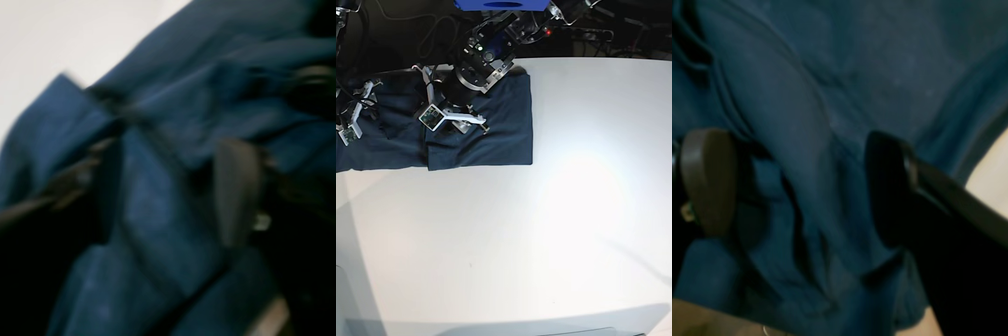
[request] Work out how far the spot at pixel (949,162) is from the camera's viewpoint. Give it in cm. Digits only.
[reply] 13.8
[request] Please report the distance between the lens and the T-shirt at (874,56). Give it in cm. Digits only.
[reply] 12.3
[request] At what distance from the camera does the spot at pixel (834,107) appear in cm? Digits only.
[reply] 12.1
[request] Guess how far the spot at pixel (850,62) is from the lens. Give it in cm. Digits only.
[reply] 11.9
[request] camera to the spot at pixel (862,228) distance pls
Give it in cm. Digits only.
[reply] 12.1
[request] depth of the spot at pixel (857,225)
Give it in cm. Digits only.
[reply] 12.0
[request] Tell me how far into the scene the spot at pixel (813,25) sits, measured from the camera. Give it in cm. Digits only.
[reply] 11.3
